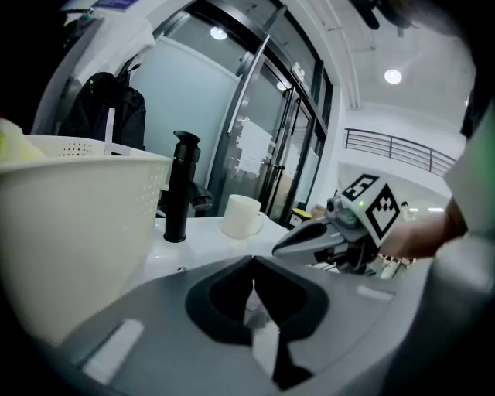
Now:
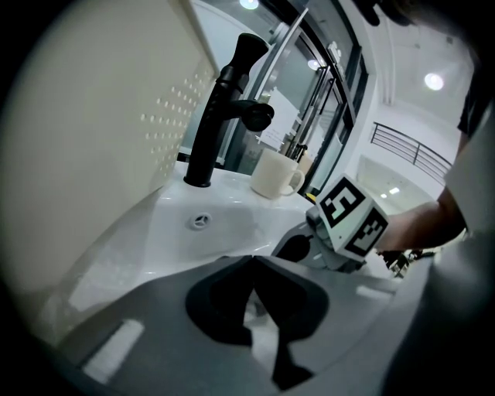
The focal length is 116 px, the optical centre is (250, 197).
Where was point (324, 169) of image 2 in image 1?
[305, 183]
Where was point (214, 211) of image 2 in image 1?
[190, 261]
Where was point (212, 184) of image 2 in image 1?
[186, 237]
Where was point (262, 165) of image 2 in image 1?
[229, 212]
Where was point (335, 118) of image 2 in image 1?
[307, 134]
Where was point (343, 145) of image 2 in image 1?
[319, 156]
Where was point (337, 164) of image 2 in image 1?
[317, 175]
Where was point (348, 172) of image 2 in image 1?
[329, 181]
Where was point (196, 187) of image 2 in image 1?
[173, 243]
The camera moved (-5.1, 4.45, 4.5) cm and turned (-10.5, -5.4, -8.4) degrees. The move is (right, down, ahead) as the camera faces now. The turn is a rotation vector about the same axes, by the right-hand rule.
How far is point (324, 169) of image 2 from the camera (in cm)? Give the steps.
In image 1: (305, 183)
Lens distortion: too large to triangulate
Estimated depth ≈ 232.5 cm
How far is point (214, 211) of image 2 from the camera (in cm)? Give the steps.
In image 1: (190, 261)
Lens distortion: too large to triangulate
Estimated depth ≈ 16.3 cm
